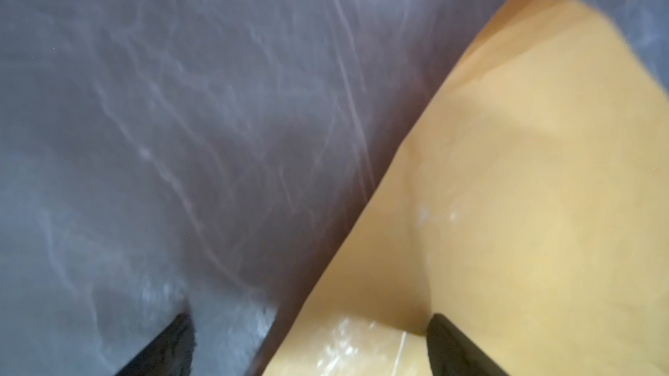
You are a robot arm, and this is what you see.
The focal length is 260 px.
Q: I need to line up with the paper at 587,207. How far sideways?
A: My estimate is 105 mm right.
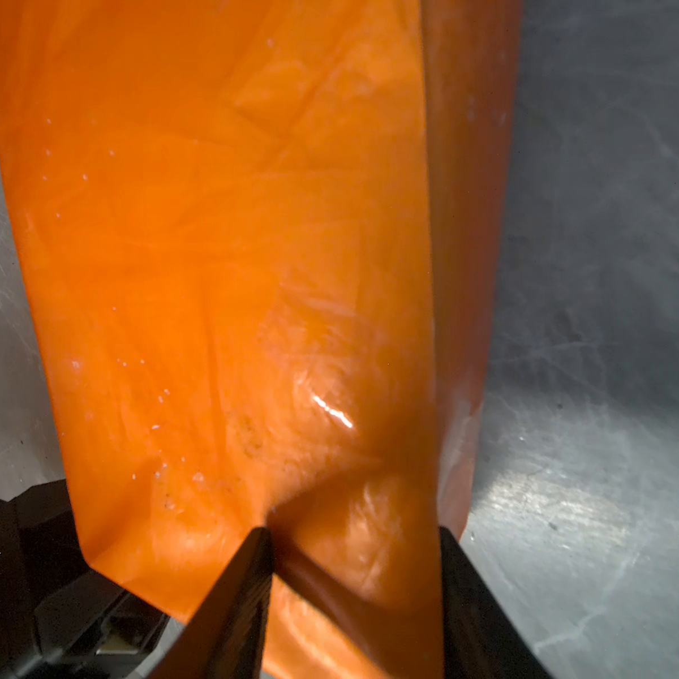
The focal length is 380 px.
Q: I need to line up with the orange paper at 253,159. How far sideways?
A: My estimate is 16 mm left.
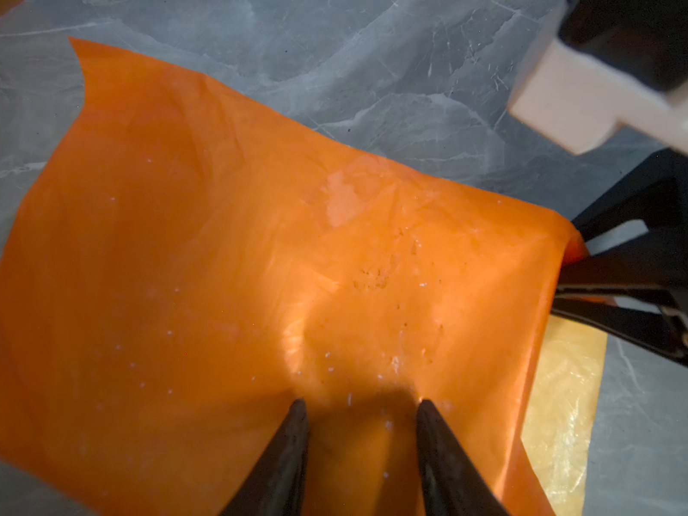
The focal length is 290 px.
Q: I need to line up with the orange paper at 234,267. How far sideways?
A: My estimate is 47 mm left.
